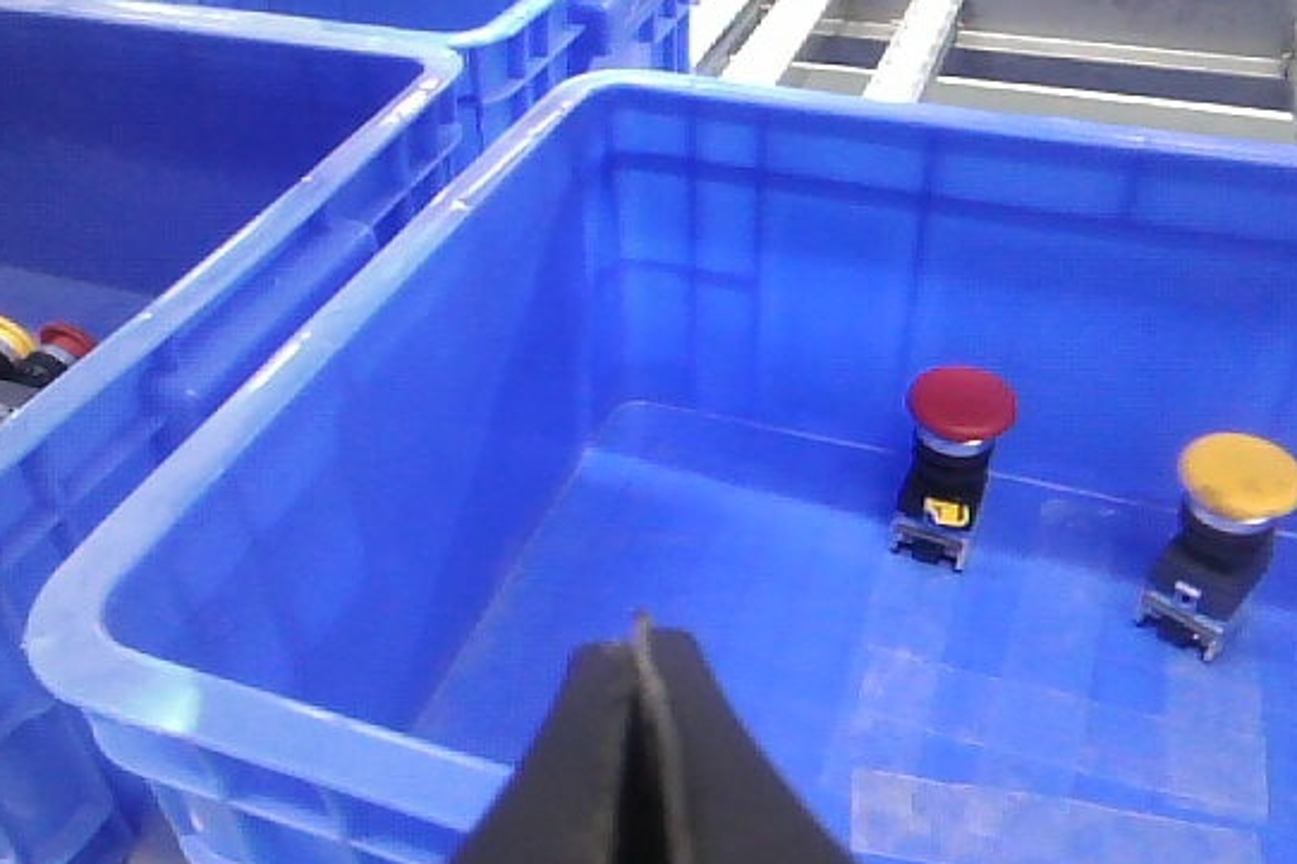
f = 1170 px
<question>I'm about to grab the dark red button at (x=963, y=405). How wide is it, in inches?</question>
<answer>1.4 in</answer>
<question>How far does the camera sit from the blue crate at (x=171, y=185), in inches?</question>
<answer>22.2 in</answer>
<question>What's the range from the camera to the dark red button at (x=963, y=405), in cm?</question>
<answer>41.2 cm</answer>
